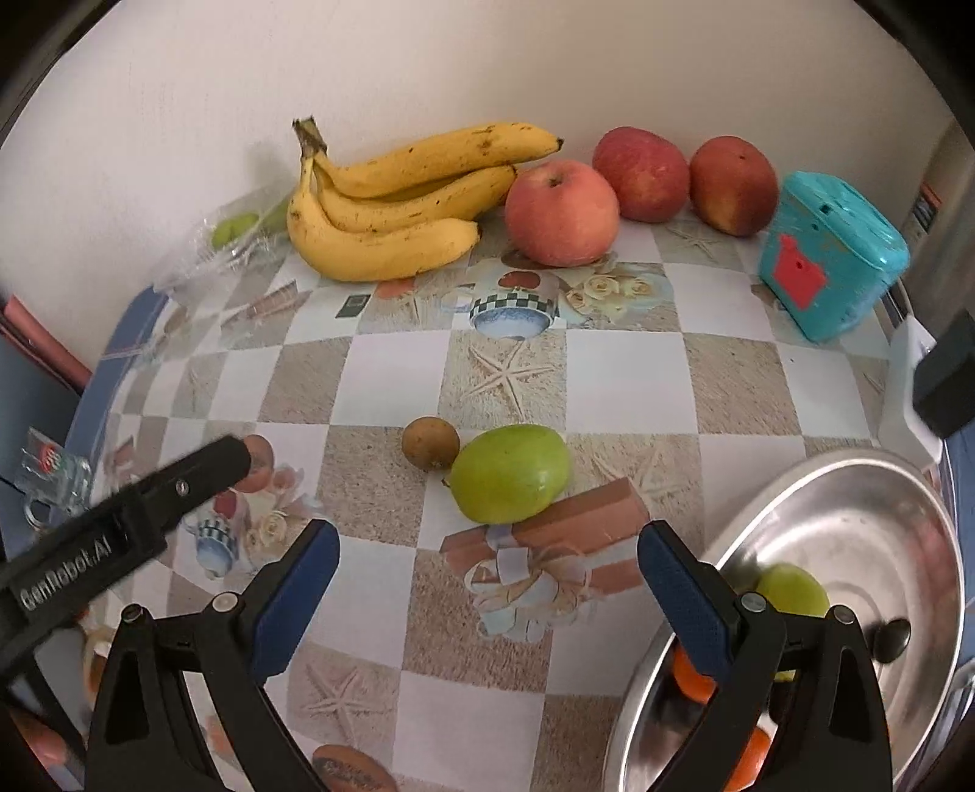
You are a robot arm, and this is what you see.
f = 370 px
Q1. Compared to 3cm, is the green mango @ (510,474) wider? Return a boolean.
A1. true

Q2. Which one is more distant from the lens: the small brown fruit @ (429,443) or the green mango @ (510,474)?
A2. the small brown fruit

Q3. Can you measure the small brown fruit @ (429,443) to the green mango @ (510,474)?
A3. 4cm

